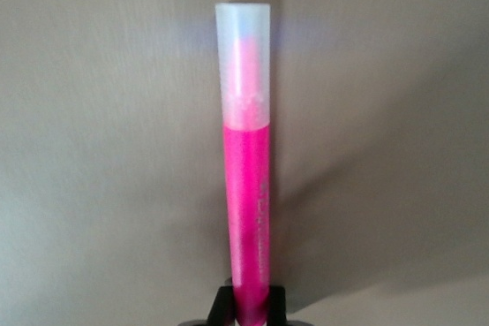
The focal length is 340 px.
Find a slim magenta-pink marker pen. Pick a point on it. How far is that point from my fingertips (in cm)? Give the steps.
Where the fingertips would meet: pixel (253, 308), depth ≈ 16.4 cm
Slim magenta-pink marker pen: pixel (243, 23), depth ≈ 9.5 cm
Forward = object depth - fingertip depth = 9.5 - 16.4 = -6.9 cm
Right of the fingertips ≈ 0.2 cm
Down from the fingertips ≈ -10.4 cm
Total distance = sqrt(forward^2 + right^2 + down^2) = sqrt((-6.9)^2 + 0.2^2 + (-10.4)^2) = 12.5 cm
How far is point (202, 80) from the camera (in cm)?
11.7
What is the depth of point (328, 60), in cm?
11.0
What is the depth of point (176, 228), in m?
0.150
